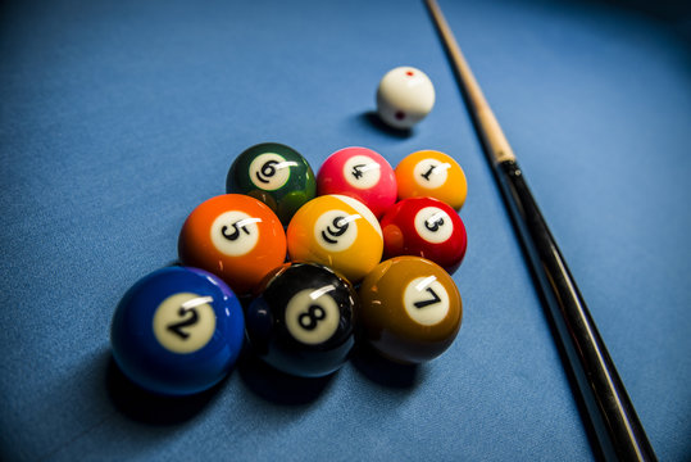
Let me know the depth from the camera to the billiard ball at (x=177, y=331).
That's 248mm.
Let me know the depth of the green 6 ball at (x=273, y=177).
That's 325mm.
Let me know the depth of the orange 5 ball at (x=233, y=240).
That's 286mm.
